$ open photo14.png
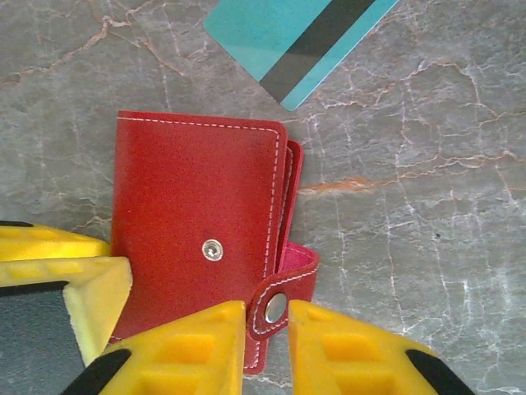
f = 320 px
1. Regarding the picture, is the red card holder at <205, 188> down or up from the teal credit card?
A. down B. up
A.
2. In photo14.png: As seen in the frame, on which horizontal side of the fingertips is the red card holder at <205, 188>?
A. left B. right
A.
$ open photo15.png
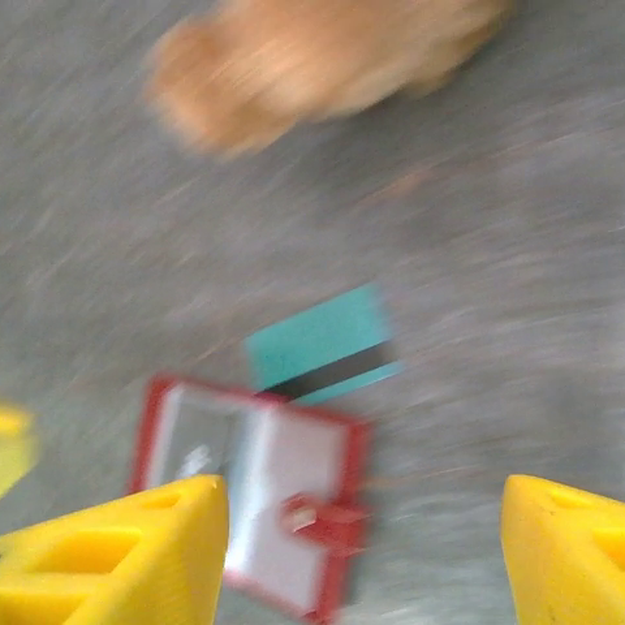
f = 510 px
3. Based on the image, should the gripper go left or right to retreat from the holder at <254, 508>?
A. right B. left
A.
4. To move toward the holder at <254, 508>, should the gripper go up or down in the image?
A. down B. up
A.
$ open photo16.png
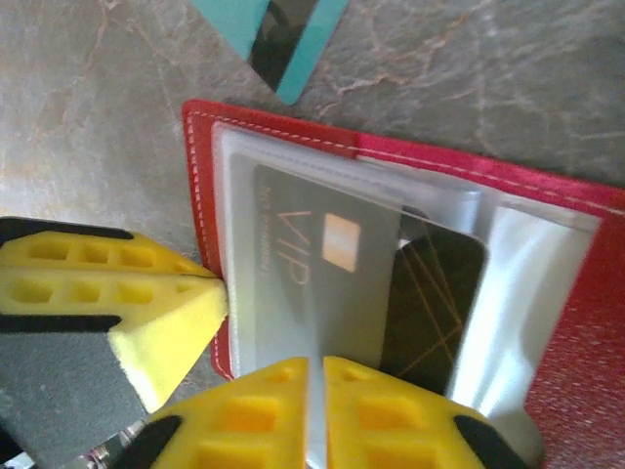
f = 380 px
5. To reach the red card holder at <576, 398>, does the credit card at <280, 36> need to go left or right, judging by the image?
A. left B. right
B.
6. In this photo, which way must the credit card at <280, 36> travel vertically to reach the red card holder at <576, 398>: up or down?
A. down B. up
A.
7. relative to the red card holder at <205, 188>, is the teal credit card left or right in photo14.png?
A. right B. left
A.
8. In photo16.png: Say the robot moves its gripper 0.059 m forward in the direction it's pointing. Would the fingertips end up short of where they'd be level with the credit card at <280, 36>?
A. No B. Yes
A.
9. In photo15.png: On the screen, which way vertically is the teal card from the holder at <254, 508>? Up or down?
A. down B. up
B.
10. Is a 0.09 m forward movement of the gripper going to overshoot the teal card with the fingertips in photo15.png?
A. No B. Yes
A.
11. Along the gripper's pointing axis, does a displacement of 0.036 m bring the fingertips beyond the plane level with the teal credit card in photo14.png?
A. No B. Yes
A.
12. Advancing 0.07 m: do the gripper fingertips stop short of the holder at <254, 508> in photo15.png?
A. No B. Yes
B.
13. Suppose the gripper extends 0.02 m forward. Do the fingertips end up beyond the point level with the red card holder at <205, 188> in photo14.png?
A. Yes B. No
B.
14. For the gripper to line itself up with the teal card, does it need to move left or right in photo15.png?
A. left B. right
A.
